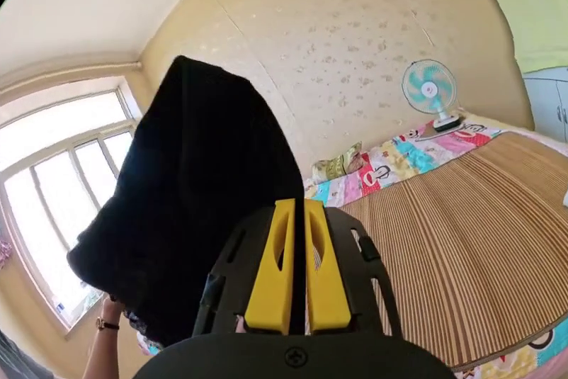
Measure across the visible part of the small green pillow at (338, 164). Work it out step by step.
Physical span ~ 38.3 cm
Edge pixels: (312, 177), (361, 154)
Span in pixels = sqrt((361 - 312)**2 + (177 - 154)**2) = 54 px
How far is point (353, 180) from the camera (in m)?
1.164
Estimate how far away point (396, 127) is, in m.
1.290
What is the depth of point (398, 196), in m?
0.744
